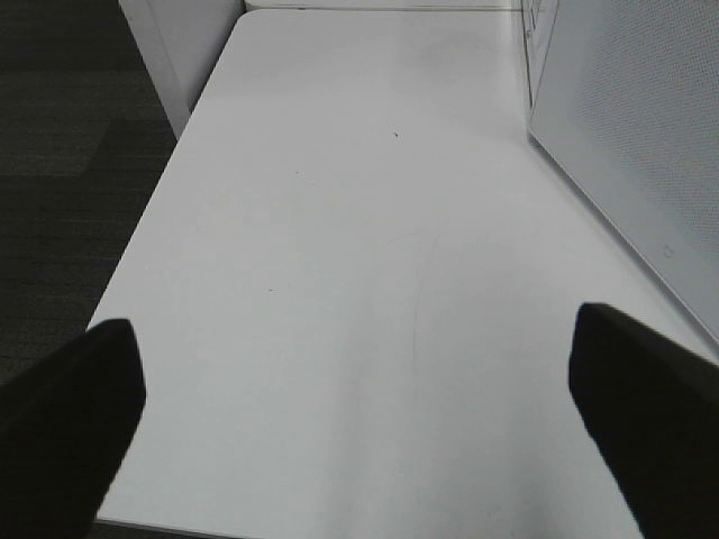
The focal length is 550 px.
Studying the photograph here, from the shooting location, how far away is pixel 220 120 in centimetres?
56.6

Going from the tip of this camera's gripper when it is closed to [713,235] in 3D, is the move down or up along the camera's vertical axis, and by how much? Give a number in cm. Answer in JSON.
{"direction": "up", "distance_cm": 3.8}

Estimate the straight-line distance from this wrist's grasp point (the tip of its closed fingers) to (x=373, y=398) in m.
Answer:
0.265

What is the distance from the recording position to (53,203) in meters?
1.465

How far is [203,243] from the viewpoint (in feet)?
1.533

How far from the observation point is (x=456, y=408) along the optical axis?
1.206 ft

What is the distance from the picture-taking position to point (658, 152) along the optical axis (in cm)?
37.0

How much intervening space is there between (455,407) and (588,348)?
268mm

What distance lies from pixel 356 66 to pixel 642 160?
32.8cm

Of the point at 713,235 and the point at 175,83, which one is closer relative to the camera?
the point at 713,235

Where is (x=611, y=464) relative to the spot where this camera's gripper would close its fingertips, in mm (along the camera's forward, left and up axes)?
(-12, -49, -11)

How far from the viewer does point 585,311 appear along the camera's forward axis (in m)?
0.116

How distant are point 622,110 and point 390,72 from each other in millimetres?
272

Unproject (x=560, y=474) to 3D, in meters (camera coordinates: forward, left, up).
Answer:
(0.339, -0.123, -0.139)

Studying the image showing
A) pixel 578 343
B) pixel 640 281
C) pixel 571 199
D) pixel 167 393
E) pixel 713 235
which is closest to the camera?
pixel 578 343

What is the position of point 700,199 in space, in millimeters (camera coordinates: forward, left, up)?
(350, -214, 29)

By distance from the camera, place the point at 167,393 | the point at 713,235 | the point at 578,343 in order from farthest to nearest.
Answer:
the point at 167,393 > the point at 713,235 > the point at 578,343

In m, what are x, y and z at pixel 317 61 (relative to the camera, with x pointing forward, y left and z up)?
(0.620, 0.045, 0.205)

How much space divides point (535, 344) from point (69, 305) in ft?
3.811

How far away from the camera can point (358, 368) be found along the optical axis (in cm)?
38.8

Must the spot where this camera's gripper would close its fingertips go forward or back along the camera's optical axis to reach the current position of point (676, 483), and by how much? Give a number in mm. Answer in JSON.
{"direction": "back", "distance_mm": 33}

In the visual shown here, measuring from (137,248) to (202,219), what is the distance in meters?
0.058

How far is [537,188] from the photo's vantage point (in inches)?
19.06

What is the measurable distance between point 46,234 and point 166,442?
48.59 inches

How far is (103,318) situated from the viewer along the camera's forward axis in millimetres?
427

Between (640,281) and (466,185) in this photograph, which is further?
(466,185)

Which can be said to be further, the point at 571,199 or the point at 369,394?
the point at 571,199
